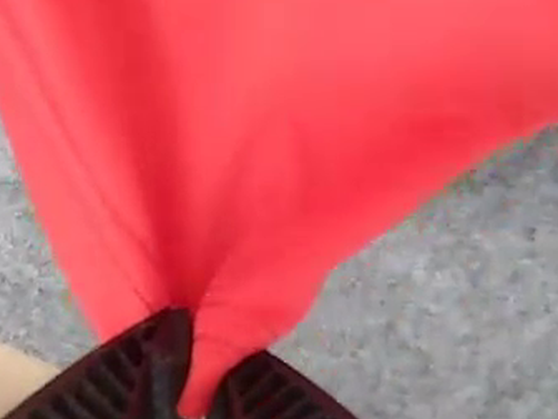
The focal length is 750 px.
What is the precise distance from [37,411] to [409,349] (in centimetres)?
10.3

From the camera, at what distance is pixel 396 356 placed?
0.182 metres

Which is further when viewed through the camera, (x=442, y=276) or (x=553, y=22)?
(x=442, y=276)

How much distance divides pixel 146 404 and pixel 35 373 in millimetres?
90

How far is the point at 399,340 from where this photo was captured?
180mm

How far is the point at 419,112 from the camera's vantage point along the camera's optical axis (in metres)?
0.143

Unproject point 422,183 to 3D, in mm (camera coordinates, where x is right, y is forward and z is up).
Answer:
(28, 150, 5)

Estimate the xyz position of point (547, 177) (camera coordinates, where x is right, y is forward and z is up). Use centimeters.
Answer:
(5.6, 15.9, 0.7)

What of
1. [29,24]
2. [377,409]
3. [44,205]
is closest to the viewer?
[29,24]

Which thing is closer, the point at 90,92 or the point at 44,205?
the point at 90,92

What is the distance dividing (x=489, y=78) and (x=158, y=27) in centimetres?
6.1

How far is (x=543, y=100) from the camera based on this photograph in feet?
0.463

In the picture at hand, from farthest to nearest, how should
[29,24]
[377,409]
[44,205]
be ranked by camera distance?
[377,409], [44,205], [29,24]

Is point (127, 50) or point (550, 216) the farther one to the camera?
point (550, 216)

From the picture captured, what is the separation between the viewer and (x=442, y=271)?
17.1 cm

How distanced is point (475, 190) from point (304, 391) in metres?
0.069

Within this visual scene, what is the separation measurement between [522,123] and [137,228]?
76mm

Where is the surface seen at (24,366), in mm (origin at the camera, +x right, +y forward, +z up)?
(-66, 191, -41)

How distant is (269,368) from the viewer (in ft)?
0.393

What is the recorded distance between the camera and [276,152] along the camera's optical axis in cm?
14.5

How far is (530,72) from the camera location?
0.453ft

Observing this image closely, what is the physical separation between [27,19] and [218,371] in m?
0.070

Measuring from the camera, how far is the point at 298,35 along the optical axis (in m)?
0.138
